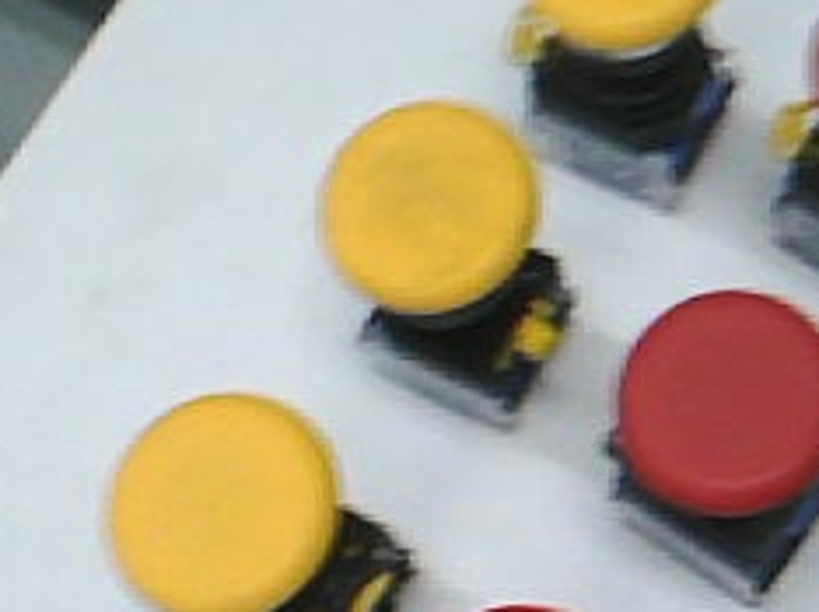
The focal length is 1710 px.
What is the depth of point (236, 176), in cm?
37.7
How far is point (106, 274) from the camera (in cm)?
37.2
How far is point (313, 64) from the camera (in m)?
0.383
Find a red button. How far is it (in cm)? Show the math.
Position in the image: (733, 386)
Opposite edges: (729, 292), (729, 515)
Span in pixels = 515 - 292 = 223 px
Actual span ~ 3.7 cm
Distance = focal length * actual span / span in pixels = 1710 * 3.7 / 223 = 28.4 cm
